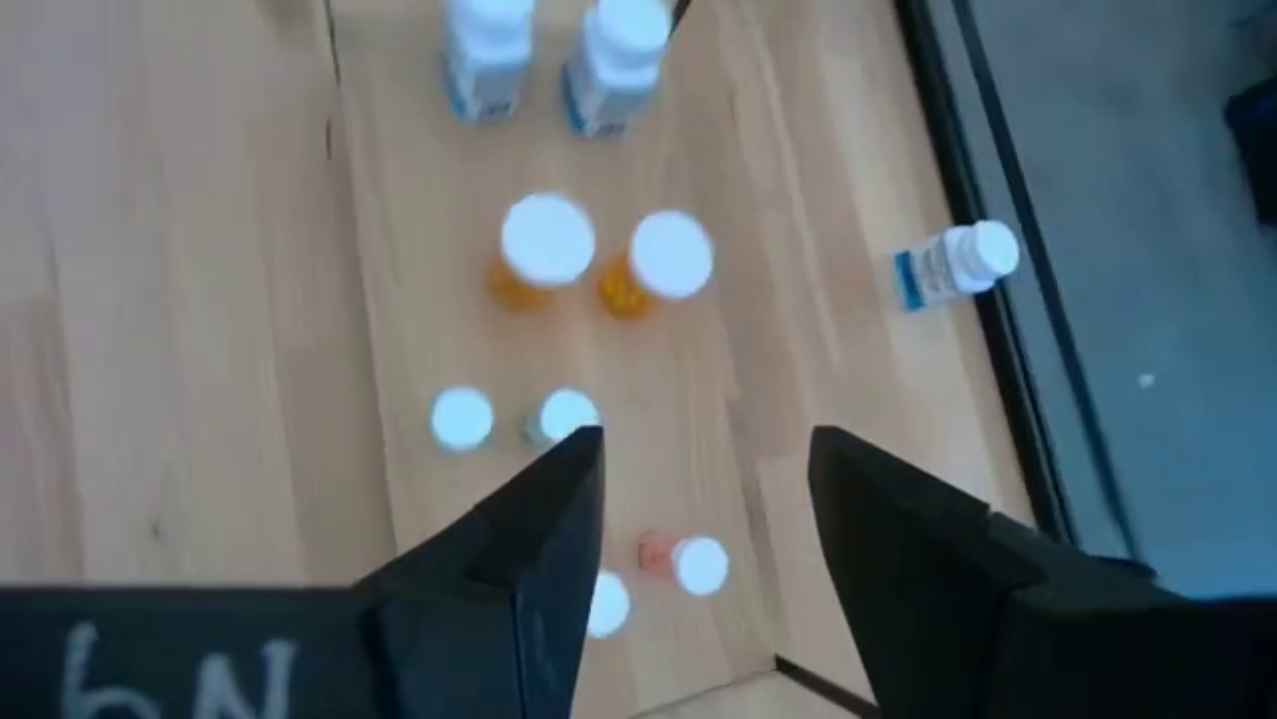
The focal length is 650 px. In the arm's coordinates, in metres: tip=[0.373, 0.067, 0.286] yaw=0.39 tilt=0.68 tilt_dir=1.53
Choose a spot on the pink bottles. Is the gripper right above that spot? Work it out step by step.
Pink bottles: at (689, 566)
Where the gripper would land: (493, 505)
Gap right in the picture ≈ 0.082 m
Gap up in the picture ≈ -0.029 m
Picture right, in the arm's axes = (cos(yaw), sin(yaw)) = (cos(0.39), sin(0.39)) = (0.925, 0.380)
Picture up, in the arm's axes = (-sin(yaw), cos(yaw)) = (-0.380, 0.925)
Move = gap right × picture right + gap up × picture up = 0.082 × (0.925, 0.380) + (-0.029) × (-0.380, 0.925) = (0.087, 0.004) m
Goal = tip + move = (0.373, 0.067) + (0.087, 0.004) = (0.460, 0.071) m
Distance to move = √(0.087² + 0.004²) = 0.087 m
Lined up (within 0.02 m)? 0.087 ≥ 0.02, so no
